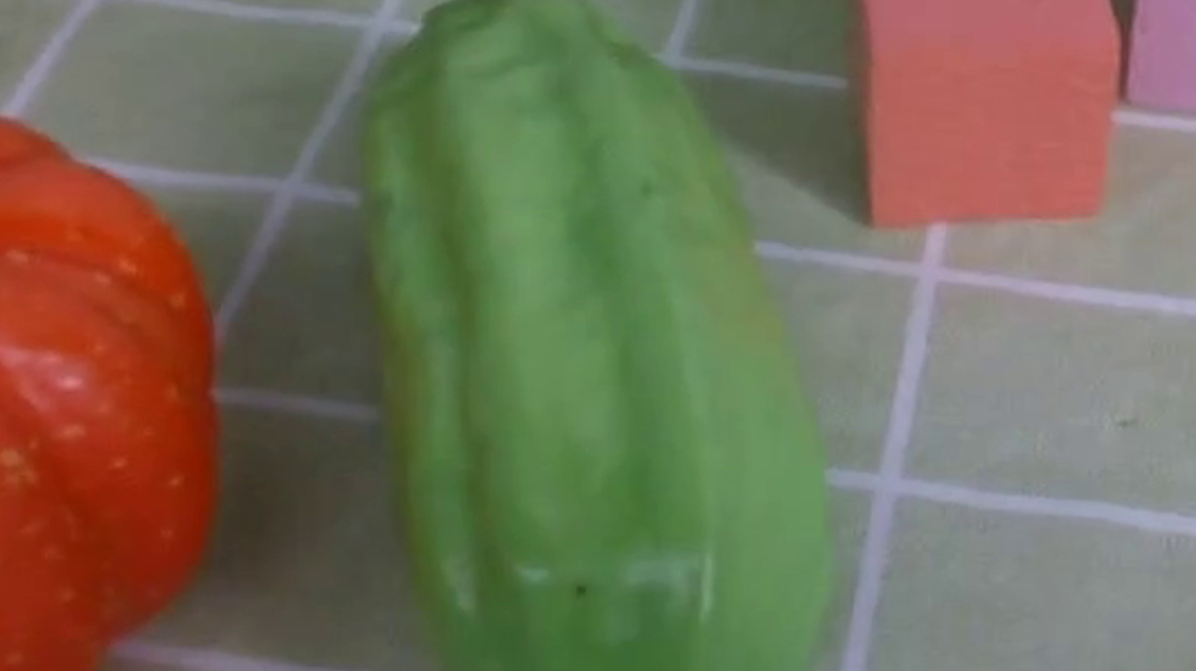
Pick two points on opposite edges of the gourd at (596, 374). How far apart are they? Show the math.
Actual size ~ 4.7 cm
Endpoints: (383, 421), (786, 333)
Apparent size = sqrt((786 - 383)**2 + (421 - 333)**2) = 412 px
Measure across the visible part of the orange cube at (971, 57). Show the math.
Actual size ~ 3.8 cm
Endpoints: (851, 63), (1121, 50)
Apparent size = sqrt((1121 - 851)**2 + (63 - 50)**2) = 270 px
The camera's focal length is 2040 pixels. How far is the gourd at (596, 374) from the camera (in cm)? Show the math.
Distance = focal length * actual size / apparent size = 2040 * 4.7 / 412 = 23.3 cm
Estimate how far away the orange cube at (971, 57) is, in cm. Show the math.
Distance = focal length * actual size / apparent size = 2040 * 3.8 / 270 = 28.7 cm
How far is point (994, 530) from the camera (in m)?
0.264
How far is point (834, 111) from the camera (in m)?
0.322
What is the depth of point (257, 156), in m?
0.313
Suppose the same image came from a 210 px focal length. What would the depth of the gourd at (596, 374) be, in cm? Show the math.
Distance = focal length * actual size / apparent size = 210 * 4.7 / 412 = 2.4 cm
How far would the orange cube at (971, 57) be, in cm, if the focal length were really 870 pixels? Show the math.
Distance = focal length * actual size / apparent size = 870 * 3.8 / 270 = 12.2 cm
